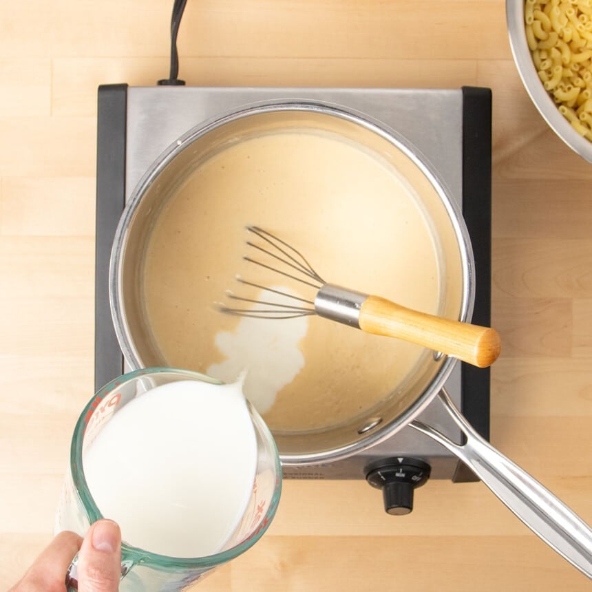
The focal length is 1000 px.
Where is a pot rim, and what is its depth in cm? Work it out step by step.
Position in the image: (365, 124)
Edges: (155, 160), (456, 361)
Apparent size = √((456 - 155)² + (361 - 160)²) = 362 px
Real size ≈ 22.7 cm
Distance = focal length × real size / apparent size = 1000 × 22.7 / 362 = 62.7 cm
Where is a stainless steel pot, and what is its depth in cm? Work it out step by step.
Position in the image: (369, 142)
Edges: (151, 169), (451, 359)
Apparent size = √((451 - 151)² + (359 - 169)²) = 355 px
Real size ≈ 23.2 cm
Distance = focal length × real size / apparent size = 1000 × 23.2 / 355 = 65.4 cm
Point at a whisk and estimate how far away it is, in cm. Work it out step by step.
Position in the image: (358, 306)
Edges: (244, 259), (498, 354)
Apparent size = √((498 - 244)² + (354 - 259)²) = 271 px
Real size ≈ 16.3 cm
Distance = focal length × real size / apparent size = 1000 × 16.3 / 271 = 60.1 cm
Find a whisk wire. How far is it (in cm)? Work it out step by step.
Position in the image: (286, 252)
Edges: (247, 226), (325, 282)
Apparent size = √((325 - 247)² + (282 - 226)²) = 96 px
Real size ≈ 6.8 cm
Distance = focal length × real size / apparent size = 1000 × 6.8 / 96 = 70.8 cm
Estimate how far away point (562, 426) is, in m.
0.779
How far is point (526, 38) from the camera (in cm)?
68.8
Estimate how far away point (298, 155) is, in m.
0.705
